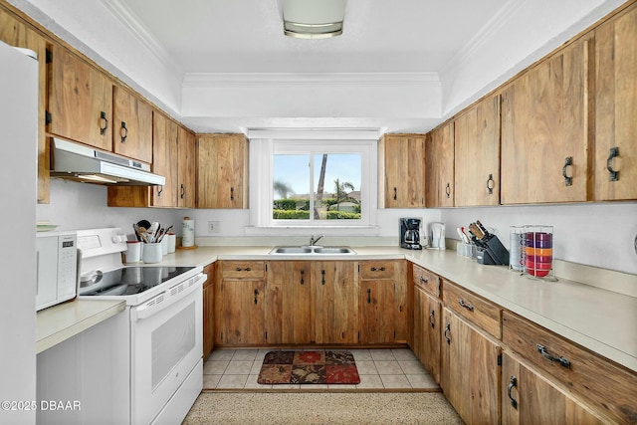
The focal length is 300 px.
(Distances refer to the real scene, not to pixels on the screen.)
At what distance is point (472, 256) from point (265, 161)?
2.20 m

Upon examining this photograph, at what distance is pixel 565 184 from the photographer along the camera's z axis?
1363mm

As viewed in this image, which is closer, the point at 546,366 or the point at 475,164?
the point at 546,366

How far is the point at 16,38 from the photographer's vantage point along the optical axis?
1.18m

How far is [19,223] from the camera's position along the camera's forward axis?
0.68 meters

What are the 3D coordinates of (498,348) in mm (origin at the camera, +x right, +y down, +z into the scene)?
(844, 641, 1397)

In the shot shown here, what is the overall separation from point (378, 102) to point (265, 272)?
5.89 ft

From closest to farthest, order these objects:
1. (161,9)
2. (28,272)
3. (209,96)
(28,272) < (161,9) < (209,96)

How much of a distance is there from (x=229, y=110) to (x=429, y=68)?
1.71 metres

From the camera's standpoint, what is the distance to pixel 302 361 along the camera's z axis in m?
2.50

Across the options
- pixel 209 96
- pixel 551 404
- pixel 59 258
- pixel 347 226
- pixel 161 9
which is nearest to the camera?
pixel 551 404

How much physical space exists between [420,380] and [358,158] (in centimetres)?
222

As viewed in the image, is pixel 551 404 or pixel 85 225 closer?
pixel 551 404

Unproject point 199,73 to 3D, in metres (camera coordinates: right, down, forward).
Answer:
(-1.00, -1.18, 2.51)

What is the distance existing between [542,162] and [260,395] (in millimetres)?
2260

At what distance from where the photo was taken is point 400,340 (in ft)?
8.73

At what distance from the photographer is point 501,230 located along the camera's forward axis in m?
2.30

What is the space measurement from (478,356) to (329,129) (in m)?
2.42

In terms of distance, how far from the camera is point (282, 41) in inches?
79.8

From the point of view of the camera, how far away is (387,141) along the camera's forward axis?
3.04 metres

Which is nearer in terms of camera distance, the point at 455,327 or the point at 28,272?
the point at 28,272

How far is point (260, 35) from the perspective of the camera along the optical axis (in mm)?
1963

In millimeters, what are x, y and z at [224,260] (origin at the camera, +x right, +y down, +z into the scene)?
(-843, 428, 2666)
